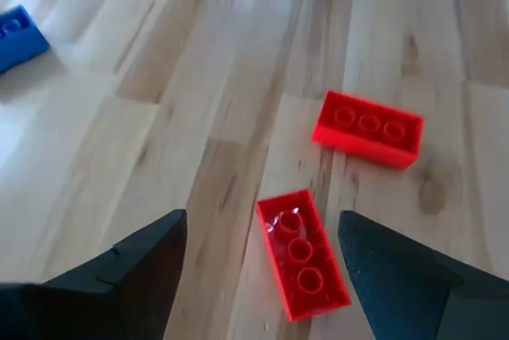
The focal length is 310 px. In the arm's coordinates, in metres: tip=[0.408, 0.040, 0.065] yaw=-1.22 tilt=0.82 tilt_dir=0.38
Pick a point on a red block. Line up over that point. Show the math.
Red block: at (302, 264)
Going straight down, the gripper lands at: (262, 265)
Gap right in the image ≈ 0.020 m
Gap up in the image ≈ -0.003 m
Image right, in the arm's axes = (cos(yaw), sin(yaw)) = (cos(-1.22), sin(-1.22)) = (0.344, -0.939)
Image up, in the arm's axes = (-sin(yaw), cos(yaw)) = (0.939, 0.344)
Move = gap right * image right + gap up * image up = 0.020 * (0.344, -0.939) + (-0.003) * (0.939, 0.344) = (0.004, -0.020) m
Goal = tip + move = (0.408, 0.040) + (0.004, -0.020) = (0.412, 0.020) m
Length of the move = sqrt(0.004^2 + (-0.020)^2) = 0.02040 m
Already lined up (within 0.02 m)? 0.02040 >= 0.02, so no
